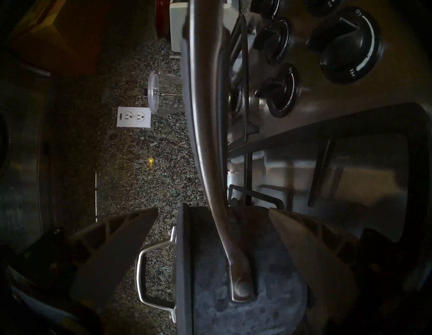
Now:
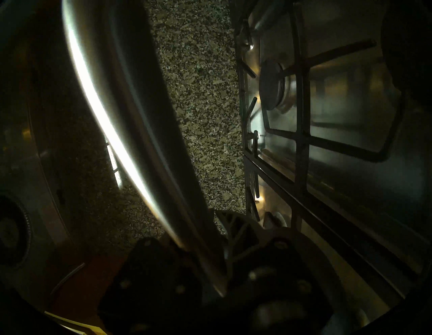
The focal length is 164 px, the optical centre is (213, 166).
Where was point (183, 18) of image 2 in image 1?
[182, 137]
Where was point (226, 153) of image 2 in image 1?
hidden
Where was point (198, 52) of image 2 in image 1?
[189, 165]
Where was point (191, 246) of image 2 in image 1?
moved
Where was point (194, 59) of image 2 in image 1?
[186, 170]
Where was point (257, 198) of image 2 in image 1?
hidden
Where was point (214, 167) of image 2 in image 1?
hidden
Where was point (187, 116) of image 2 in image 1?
[173, 213]
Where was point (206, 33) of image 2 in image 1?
hidden
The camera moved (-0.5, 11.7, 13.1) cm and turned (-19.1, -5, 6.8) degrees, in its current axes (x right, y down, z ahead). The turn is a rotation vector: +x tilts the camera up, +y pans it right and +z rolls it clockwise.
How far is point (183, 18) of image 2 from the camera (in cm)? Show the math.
In image 1: (182, 137)
Lens distortion: too large to triangulate
Depth by eye ≈ 36.7 cm
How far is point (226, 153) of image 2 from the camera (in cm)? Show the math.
In image 1: hidden, so can't triangulate
Depth by eye ≈ 48.4 cm
